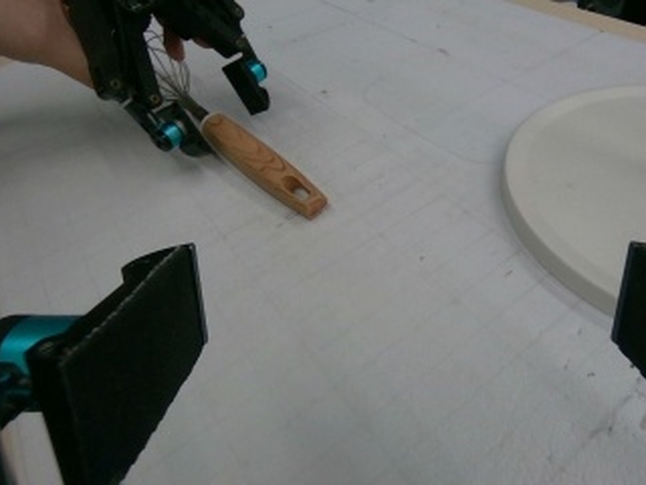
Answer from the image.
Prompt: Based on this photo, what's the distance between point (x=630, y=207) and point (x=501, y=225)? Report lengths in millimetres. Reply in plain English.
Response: Around 66mm, point to point.

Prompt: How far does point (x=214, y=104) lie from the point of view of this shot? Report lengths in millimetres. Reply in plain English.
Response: Estimated at 372mm.

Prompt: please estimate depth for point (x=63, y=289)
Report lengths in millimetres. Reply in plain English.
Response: Around 254mm.

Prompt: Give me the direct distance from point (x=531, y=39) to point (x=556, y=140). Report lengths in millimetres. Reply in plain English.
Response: Roughly 173mm.

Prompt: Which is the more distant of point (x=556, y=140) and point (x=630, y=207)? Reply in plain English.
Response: The more distant is point (x=556, y=140).

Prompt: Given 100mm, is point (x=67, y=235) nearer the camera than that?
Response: no

